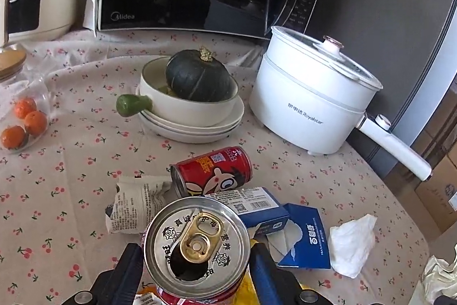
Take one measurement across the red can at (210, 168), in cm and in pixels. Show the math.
Real size ≈ 4.5 cm
Edge pixels: (206, 153), (217, 191)
Size in the image = √((217 - 206)² + (191 - 153)²) = 40 px
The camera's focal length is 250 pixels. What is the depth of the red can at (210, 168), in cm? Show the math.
Distance = focal length × real size / size in the image = 250 × 4.5 / 40 = 28.1 cm
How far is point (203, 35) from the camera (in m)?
0.446
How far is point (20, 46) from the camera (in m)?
0.310
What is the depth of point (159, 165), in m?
0.330
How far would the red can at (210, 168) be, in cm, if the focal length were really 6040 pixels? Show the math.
Distance = focal length × real size / size in the image = 6040 × 4.5 / 40 = 679.5 cm
